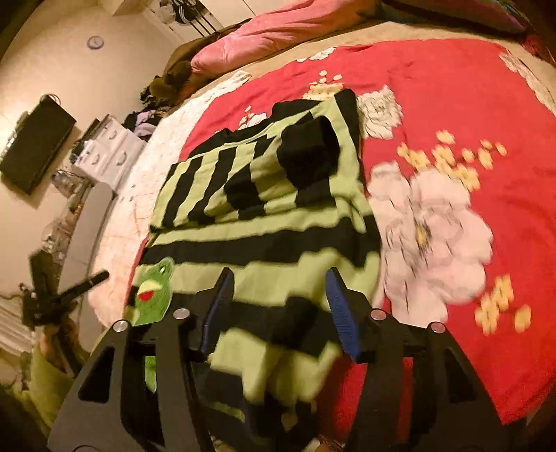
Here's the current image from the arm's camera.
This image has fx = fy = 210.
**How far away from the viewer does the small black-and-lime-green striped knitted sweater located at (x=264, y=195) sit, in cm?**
Its depth is about 26.2 cm.

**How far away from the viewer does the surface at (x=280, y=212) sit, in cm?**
Its depth is about 24.9 cm.

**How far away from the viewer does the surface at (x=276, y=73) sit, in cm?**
Its depth is about 44.2 cm.

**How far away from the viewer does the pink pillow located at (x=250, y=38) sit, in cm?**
Its depth is about 60.1 cm.

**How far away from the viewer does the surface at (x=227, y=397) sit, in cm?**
Its depth is about 16.2 cm.

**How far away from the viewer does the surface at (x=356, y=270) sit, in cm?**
Its depth is about 16.2 cm.

